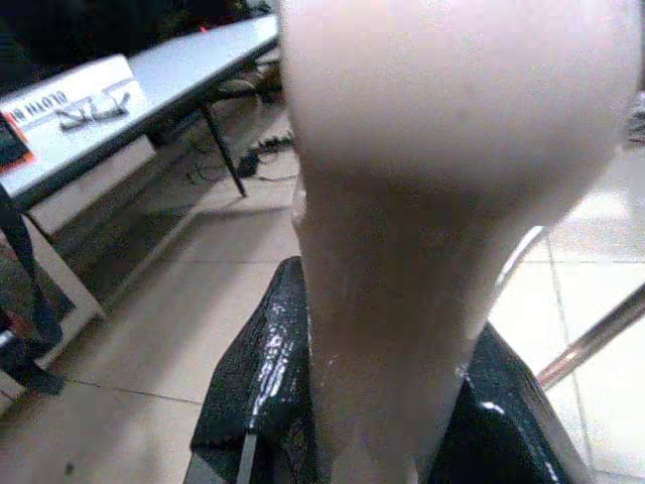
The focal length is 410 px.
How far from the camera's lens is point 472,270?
0.06 meters

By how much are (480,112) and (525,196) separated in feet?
0.04

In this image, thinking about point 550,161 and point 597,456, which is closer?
point 550,161

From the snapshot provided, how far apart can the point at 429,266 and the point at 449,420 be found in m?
0.02

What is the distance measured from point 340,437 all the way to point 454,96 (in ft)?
0.17

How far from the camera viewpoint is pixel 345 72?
0.182 feet

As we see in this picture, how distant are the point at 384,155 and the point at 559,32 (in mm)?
28

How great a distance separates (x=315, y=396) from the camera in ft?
0.20

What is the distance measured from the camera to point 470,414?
5.8 centimetres

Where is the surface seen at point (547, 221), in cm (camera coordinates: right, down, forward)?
(3.4, -0.3, 6.2)

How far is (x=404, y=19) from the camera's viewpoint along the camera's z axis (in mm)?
54

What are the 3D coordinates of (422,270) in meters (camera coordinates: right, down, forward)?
(0.014, 0.004, 0.059)

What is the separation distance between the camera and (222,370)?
67 mm

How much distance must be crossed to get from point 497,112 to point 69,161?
2.099 feet

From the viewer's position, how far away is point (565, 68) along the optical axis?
2.13 inches

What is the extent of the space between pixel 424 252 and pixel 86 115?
87.3 cm

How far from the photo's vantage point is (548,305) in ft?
3.06

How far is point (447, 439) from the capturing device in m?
0.06

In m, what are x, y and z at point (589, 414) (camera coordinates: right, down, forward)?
(0.479, 0.314, 0.743)

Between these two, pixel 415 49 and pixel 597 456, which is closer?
pixel 415 49
